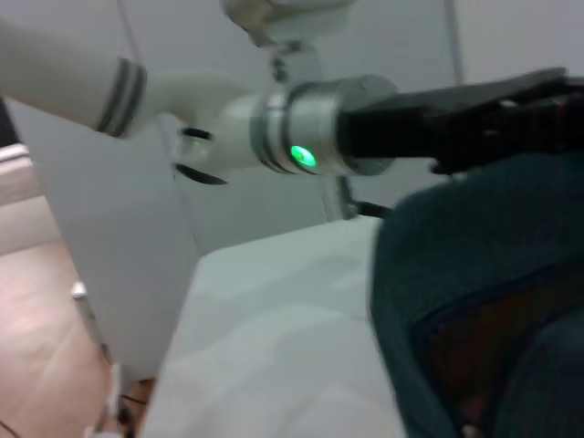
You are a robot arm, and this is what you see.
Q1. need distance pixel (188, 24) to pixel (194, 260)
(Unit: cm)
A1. Straight line: 61.9 cm.

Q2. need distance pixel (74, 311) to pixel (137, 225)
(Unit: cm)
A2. Straight line: 125.2 cm.

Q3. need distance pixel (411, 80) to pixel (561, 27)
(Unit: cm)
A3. Straight line: 50.7 cm.

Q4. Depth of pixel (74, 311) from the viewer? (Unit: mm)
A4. It's about 2535 mm away.

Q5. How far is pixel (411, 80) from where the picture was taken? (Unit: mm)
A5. That's 1286 mm.

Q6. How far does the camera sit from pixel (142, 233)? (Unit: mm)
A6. Roughly 1510 mm.

